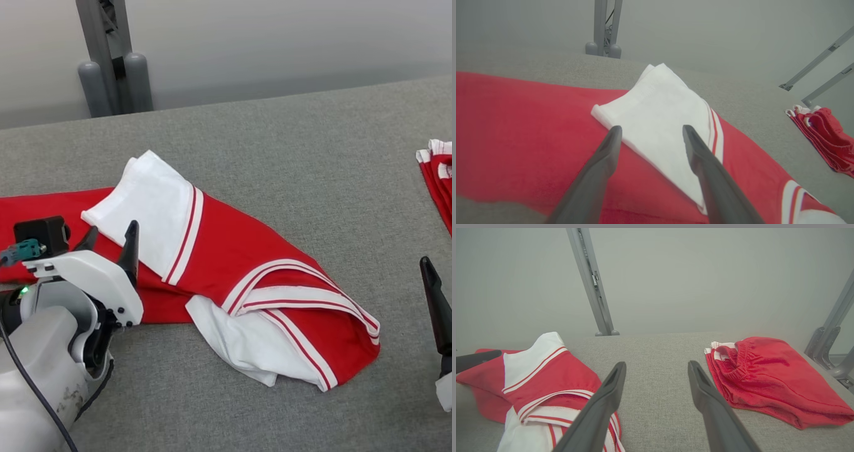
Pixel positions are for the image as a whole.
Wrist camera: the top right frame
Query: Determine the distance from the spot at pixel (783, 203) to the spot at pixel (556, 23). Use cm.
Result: 62.0 centimeters
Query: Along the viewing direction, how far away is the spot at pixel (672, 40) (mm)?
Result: 556 millimeters
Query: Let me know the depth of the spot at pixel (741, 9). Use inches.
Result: 19.7 inches
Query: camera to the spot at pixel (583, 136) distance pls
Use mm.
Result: 150 millimeters
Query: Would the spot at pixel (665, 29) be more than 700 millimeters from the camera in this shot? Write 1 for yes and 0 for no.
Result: 0
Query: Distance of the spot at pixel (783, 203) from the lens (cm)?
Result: 17.2 centimeters
